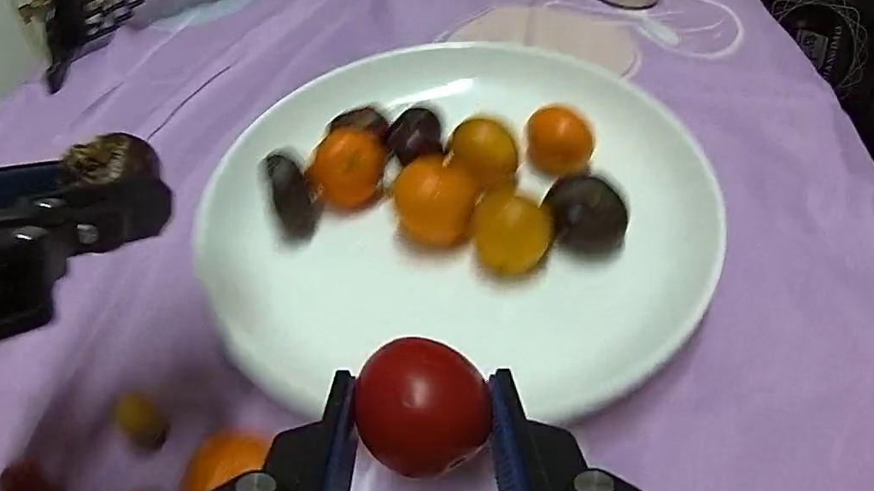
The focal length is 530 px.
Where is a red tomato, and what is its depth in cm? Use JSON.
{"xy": [422, 403], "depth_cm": 10.2}
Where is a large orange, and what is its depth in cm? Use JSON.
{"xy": [431, 195], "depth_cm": 23.2}
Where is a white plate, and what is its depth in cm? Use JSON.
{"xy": [578, 334], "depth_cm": 21.5}
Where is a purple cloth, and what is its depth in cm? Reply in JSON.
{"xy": [820, 399], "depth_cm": 17.8}
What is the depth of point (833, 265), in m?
0.218
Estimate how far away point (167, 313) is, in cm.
24.8
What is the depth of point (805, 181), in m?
0.256
